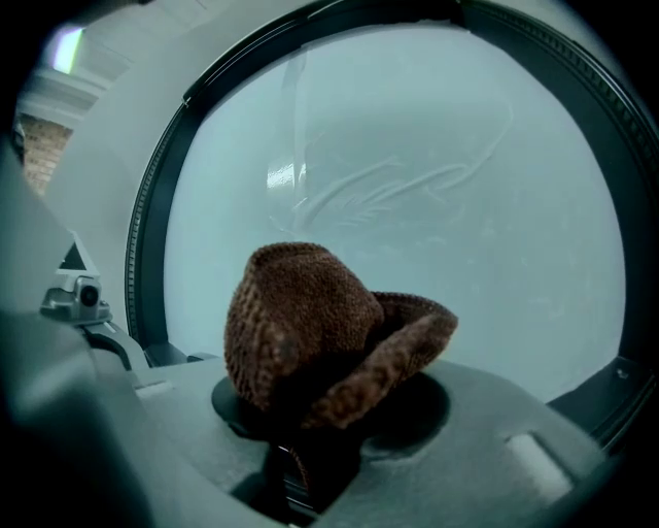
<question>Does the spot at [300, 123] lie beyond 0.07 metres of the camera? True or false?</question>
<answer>true</answer>
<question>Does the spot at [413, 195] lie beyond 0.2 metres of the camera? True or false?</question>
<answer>false</answer>
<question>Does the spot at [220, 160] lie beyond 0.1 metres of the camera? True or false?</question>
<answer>true</answer>
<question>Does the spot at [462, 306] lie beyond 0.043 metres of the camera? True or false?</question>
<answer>true</answer>
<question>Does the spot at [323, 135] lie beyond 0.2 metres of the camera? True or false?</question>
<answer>false</answer>
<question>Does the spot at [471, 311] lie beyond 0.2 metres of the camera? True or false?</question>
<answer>false</answer>
